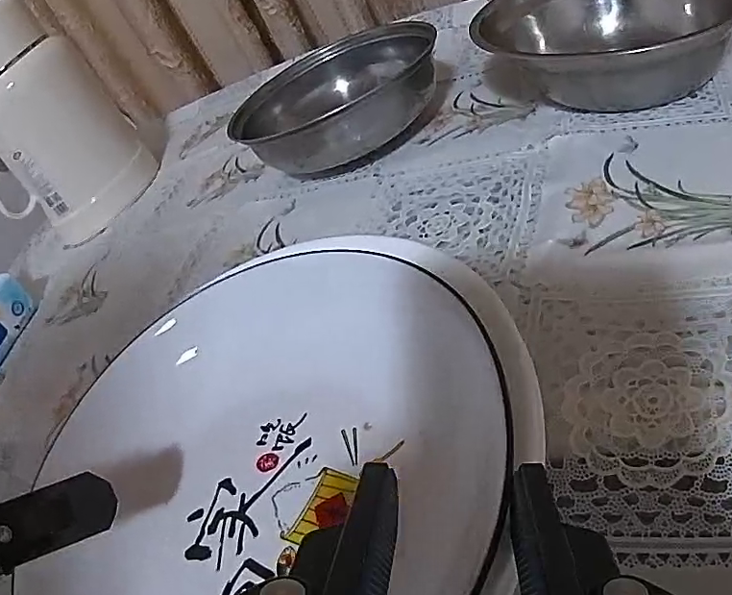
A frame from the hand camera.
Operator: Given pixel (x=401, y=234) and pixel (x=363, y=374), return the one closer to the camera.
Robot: pixel (x=363, y=374)
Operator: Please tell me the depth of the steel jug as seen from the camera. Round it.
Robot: not in the image
